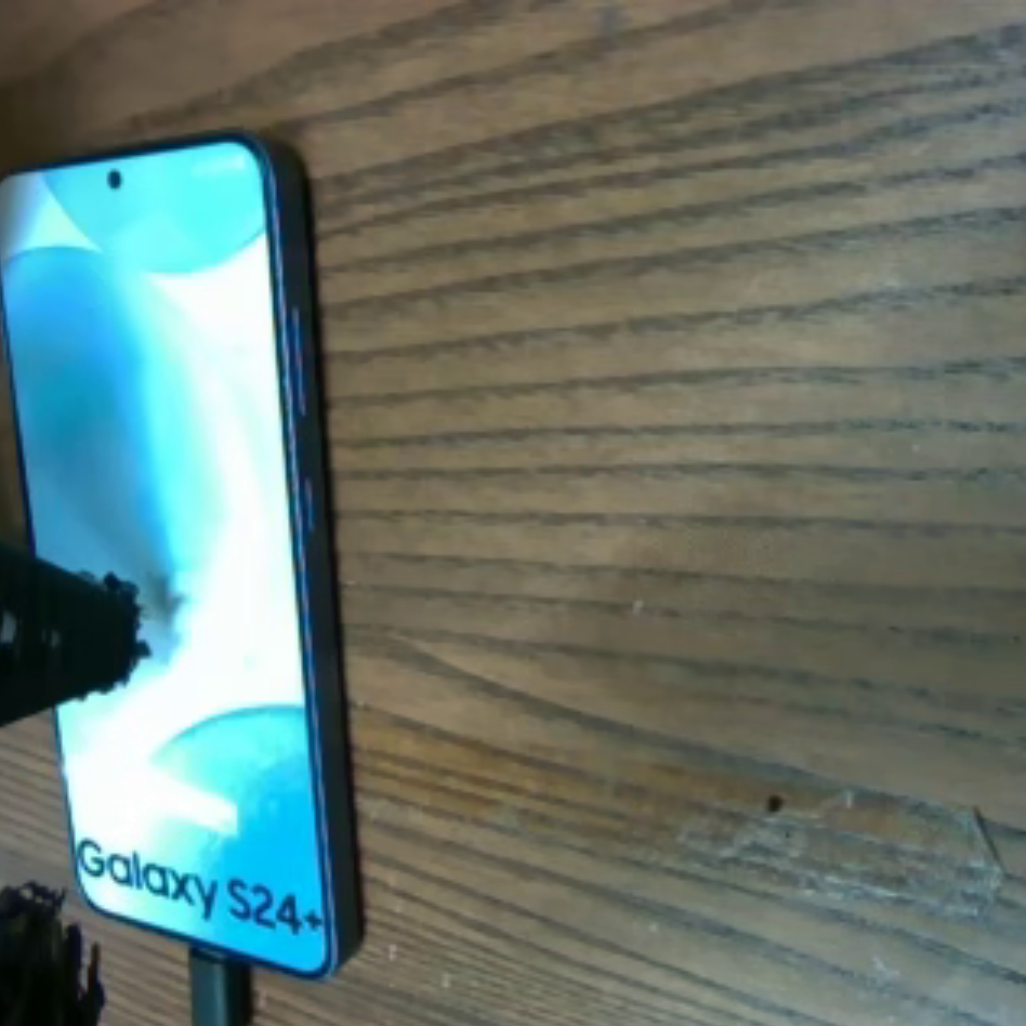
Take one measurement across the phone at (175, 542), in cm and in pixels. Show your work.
Actual size ~ 15.4 cm
Edges: (145, 147), (207, 947)
Apparent size = sqrt((207 - 145)**2 + (947 - 147)**2) = 802 px
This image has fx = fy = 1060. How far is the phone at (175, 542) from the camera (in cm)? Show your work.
Depth = focal length * actual size / apparent size = 1060 * 15.4 / 802 = 20.4 cm
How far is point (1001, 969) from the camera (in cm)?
15.6
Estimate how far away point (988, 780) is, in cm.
15.2
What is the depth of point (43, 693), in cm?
18.1
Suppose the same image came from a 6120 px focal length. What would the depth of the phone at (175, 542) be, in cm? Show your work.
Depth = focal length * actual size / apparent size = 6120 * 15.4 / 802 = 117.5 cm
